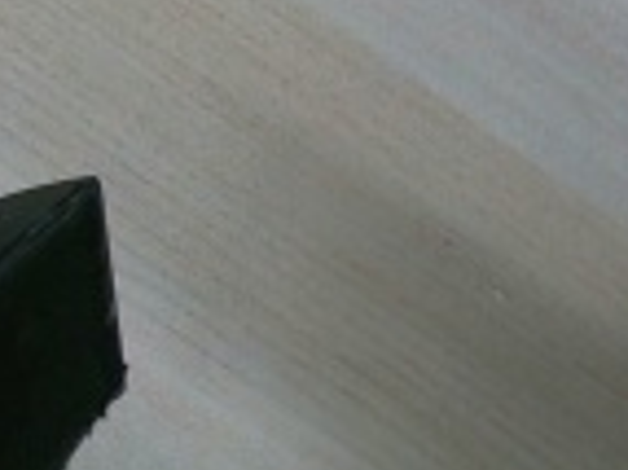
Range to the spot at pixel (261, 274)?
About 5.6 inches.
What's the camera depth reading for the spot at pixel (586, 182)?
About 5.4 inches from the camera.
Along the viewing direction, how far away is the spot at pixel (542, 169)?
Depth: 5.4 inches.
What depth does the camera see the spot at pixel (85, 116) at?
5.6 inches from the camera.
Could you estimate how far the spot at pixel (599, 362) is from the camera?
Somewhere near 5.4 inches.
